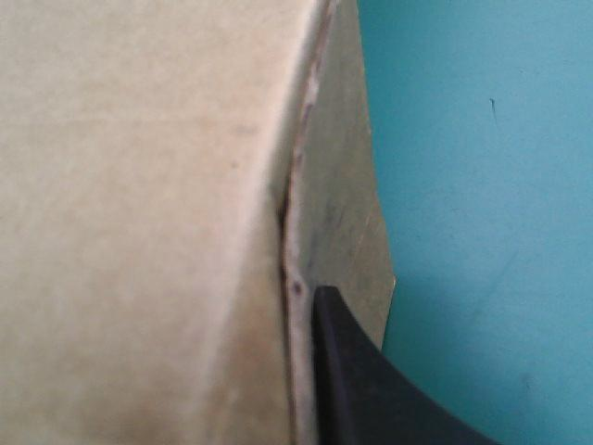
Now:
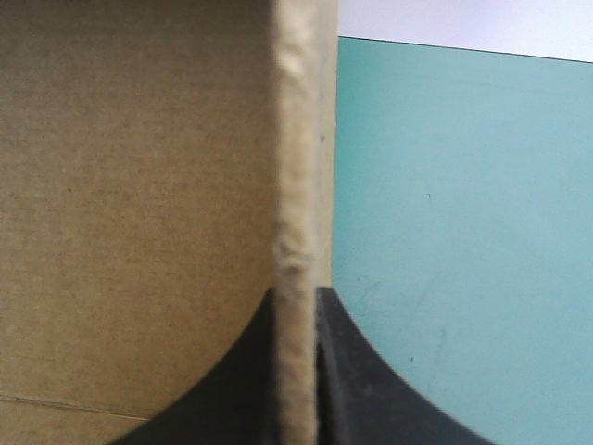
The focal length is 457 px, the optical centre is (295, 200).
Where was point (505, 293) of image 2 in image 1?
out of view
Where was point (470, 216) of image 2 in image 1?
[571, 109]
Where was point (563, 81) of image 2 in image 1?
out of view
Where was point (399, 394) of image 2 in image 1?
on the gripper
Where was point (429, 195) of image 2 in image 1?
[481, 77]
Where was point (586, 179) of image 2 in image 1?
out of view
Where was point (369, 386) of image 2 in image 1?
on the gripper
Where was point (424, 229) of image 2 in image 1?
[471, 147]
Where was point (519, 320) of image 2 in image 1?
out of view
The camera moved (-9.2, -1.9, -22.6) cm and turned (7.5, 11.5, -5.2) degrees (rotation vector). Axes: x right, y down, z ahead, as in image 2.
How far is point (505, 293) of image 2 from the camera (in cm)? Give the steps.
In image 1: out of view, so can't triangulate
Depth ≈ 43.4 cm
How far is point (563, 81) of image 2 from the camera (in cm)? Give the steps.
In image 1: out of view, so can't triangulate
Depth ≈ 53.0 cm
